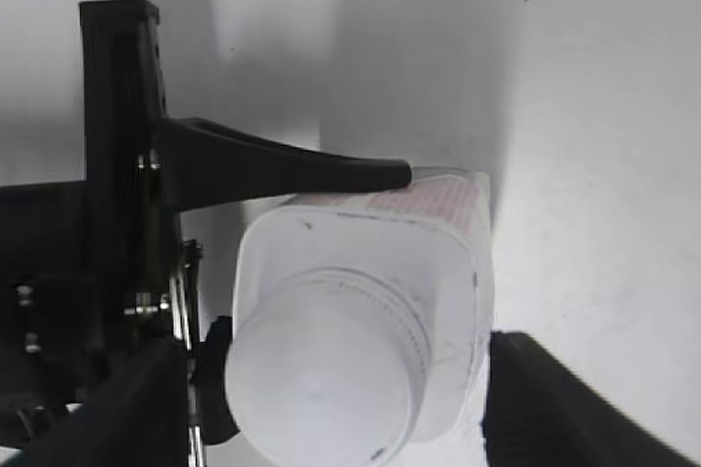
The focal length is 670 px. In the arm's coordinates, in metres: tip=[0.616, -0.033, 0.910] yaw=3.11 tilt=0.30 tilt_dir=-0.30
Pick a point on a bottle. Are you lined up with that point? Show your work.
Bottle: at (364, 292)
Going straight down, the gripper lands at: (347, 368)
Offset right in the image ≈ 0.000 m
Offset up in the image ≈ 0.009 m
Image right, in the arm's axes = (cos(yaw), sin(yaw)) = (cos(3.11), sin(3.11)) = (-1.000, 0.032)
Image up, in the arm's axes = (-sin(yaw), cos(yaw)) = (-0.032, -1.000)
Move = offset right × image right + offset up × image up = 0.000 × (-1.000, 0.032) + 0.009 × (-0.032, -1.000) = (0.000, -0.009) m
Goal = tip + move = (0.616, -0.033) + (0.000, -0.009) = (0.616, -0.042) m
Length of the move = √(0.000² + (-0.009)²) = 0.009 m
Lined up (within 0.02 m)? 0.009 < 0.02, so yes
